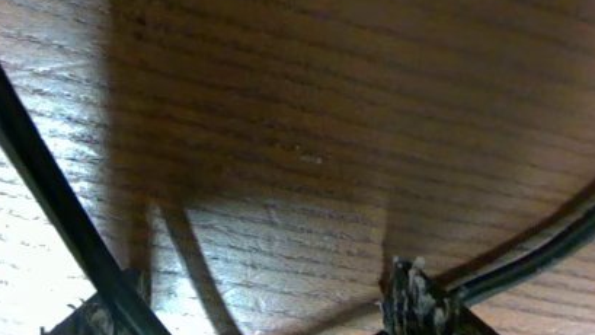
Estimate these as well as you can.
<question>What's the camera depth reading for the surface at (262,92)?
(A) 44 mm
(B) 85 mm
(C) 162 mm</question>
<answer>(B)</answer>
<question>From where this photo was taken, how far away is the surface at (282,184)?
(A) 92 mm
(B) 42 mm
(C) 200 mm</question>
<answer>(A)</answer>
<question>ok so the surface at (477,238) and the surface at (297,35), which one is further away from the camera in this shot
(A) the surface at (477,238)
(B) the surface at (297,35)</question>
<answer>(A)</answer>
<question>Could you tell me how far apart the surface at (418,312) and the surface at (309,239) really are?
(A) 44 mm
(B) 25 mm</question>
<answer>(B)</answer>
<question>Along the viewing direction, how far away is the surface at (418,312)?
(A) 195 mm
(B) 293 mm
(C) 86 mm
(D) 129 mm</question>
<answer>(C)</answer>
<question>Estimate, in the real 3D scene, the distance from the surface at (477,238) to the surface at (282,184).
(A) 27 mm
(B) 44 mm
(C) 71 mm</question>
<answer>(B)</answer>
